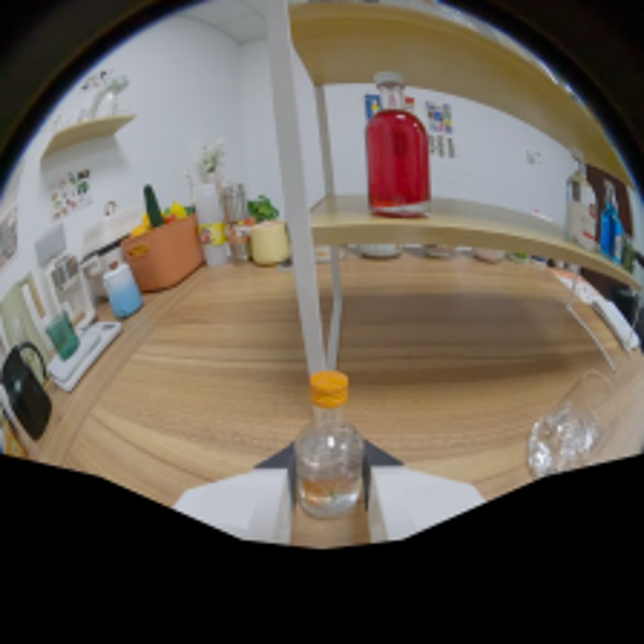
Operator: Say the depth of the wooden counter at (432,360).
(1) 25.5 cm
(2) 13.5 cm
Robot: 1
Operator: Say the depth of the white shelf post at (306,217).
(1) 101.7 cm
(2) 23.9 cm
(3) 49.3 cm
(4) 11.6 cm
Robot: 4
Operator: Say the depth of the spot at pixel (475,380).
(1) 180.3 cm
(2) 89.5 cm
(3) 22.1 cm
(4) 44.5 cm
Robot: 3
Operator: Say the depth of the orange pot at (162,251).
(1) 46.0 cm
(2) 12.2 cm
(3) 89.2 cm
(4) 23.7 cm
Robot: 1
Operator: Say the depth of the blue cup at (122,288).
(1) 20.1 cm
(2) 39.1 cm
(3) 10.3 cm
Robot: 2
